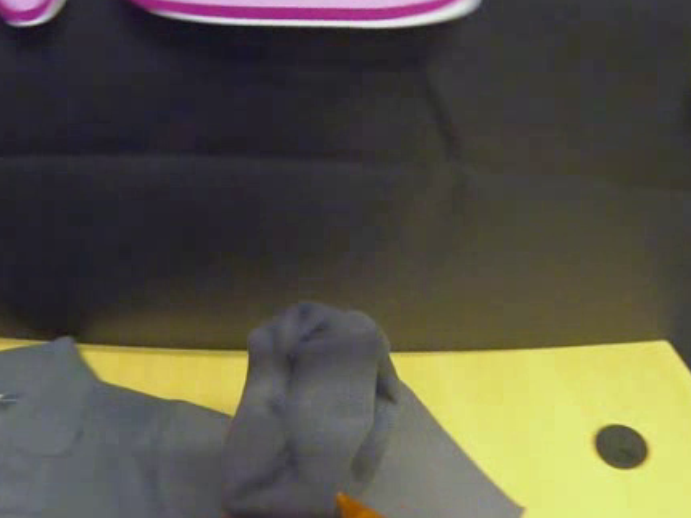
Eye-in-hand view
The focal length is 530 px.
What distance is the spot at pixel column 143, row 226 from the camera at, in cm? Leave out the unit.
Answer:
30.3
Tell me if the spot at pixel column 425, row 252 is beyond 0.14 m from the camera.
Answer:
Yes.
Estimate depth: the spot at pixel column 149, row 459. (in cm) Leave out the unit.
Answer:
33.1
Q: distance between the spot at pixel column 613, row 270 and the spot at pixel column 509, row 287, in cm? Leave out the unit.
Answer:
9.2
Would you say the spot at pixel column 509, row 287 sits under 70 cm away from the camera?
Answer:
Yes.
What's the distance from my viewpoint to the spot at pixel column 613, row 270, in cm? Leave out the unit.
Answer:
37.8
